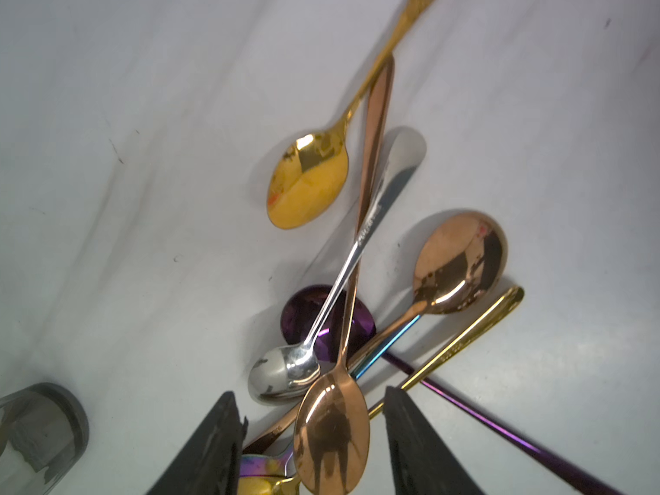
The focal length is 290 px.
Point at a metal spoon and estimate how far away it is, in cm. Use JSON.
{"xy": [284, 373], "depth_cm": 16.0}
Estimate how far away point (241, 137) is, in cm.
15.7
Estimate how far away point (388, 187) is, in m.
0.148
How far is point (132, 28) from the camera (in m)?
0.159
